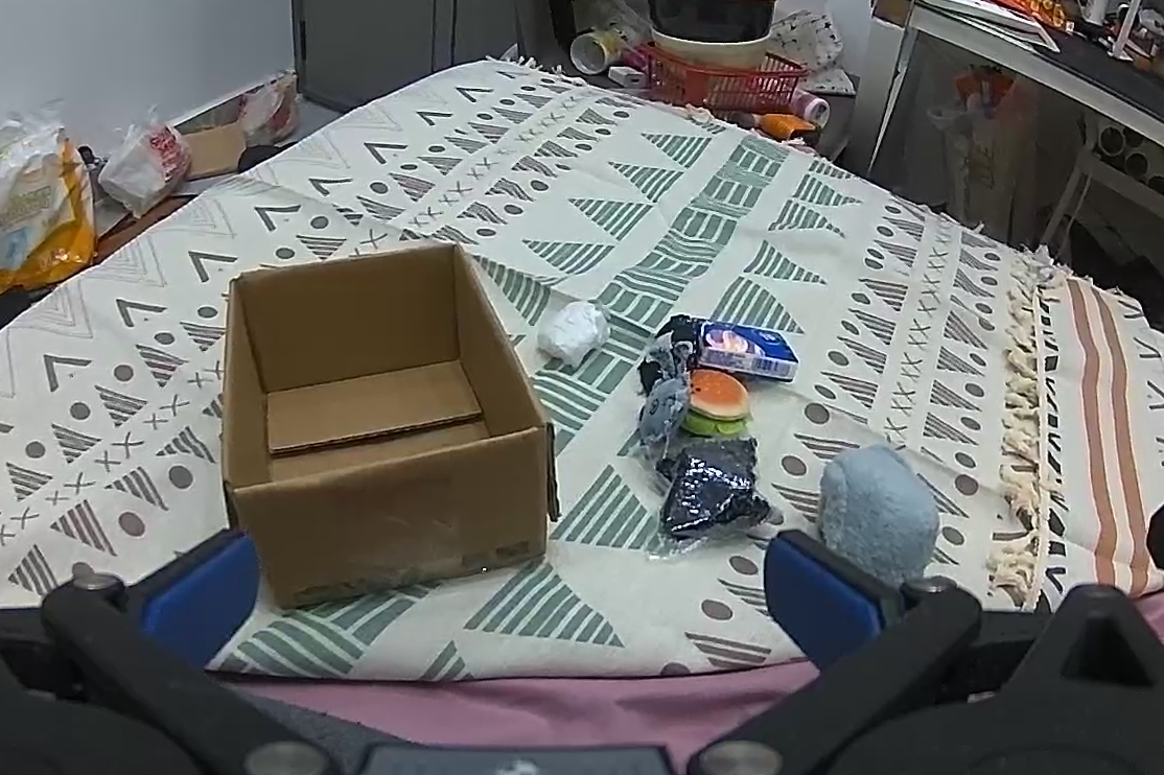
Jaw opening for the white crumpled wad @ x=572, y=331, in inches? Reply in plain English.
The white crumpled wad @ x=572, y=331 has a width of 1.8 inches.
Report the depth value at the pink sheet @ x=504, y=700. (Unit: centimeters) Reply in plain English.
The estimated depth of the pink sheet @ x=504, y=700 from the camera is 36.2 centimeters.
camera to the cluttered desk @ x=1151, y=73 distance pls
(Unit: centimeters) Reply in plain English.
From the lens, the cluttered desk @ x=1151, y=73 is about 72.0 centimeters away.
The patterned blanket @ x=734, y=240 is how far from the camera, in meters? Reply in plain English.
Along the camera's viewing axis, the patterned blanket @ x=734, y=240 is 0.699 meters out.
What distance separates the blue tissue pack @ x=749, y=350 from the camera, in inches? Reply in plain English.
Relative to the camera, the blue tissue pack @ x=749, y=350 sits at a depth of 20.6 inches.
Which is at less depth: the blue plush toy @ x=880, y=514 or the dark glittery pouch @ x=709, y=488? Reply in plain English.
When the blue plush toy @ x=880, y=514 and the dark glittery pouch @ x=709, y=488 are compared by distance to the camera, the closer is the blue plush toy.
